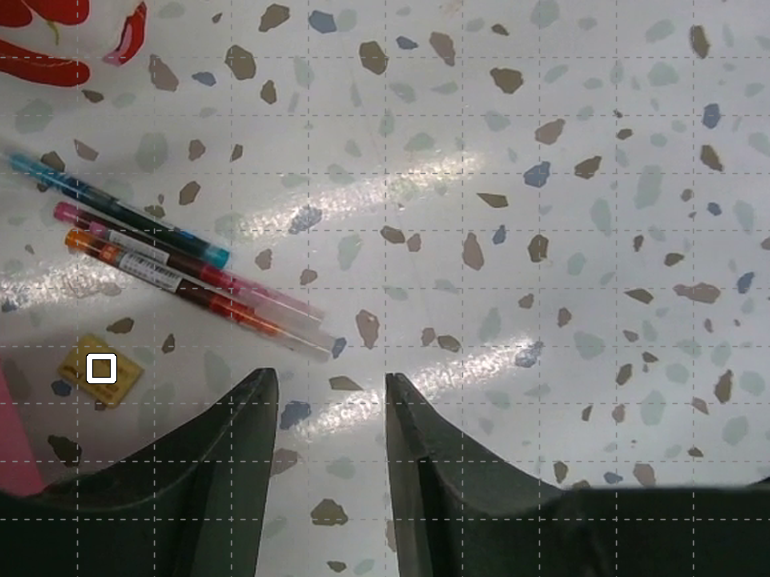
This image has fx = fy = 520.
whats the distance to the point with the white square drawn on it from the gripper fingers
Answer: 6.0 inches
